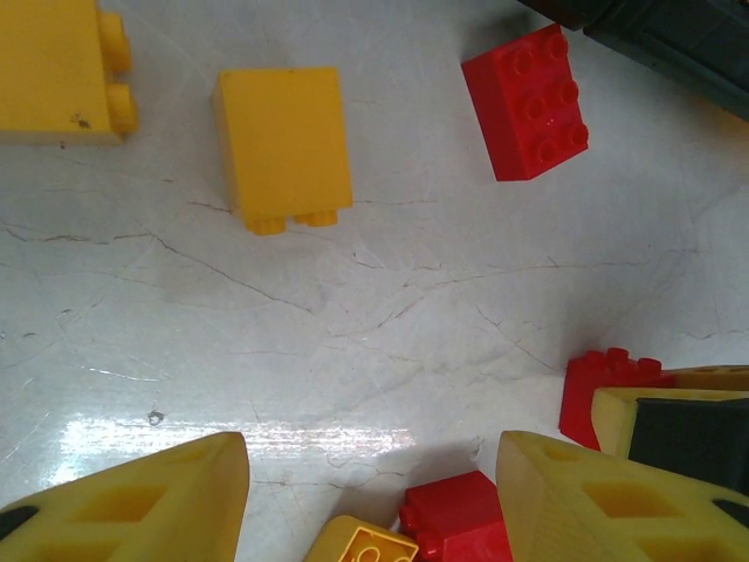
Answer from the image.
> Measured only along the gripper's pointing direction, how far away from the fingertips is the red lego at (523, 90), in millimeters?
Estimated 107 millimeters.
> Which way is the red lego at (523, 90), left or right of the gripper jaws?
Right, judging by the image.
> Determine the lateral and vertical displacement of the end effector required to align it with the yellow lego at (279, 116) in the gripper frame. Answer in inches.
It's 0.9 inches to the left and 2.3 inches up in the gripper's frame.
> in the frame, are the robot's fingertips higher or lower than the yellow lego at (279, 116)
In the frame, the robot's fingertips appear lower than the yellow lego at (279, 116).
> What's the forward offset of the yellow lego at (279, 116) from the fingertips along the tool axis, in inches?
2.3 inches along the approach axis.
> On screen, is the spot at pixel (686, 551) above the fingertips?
No.
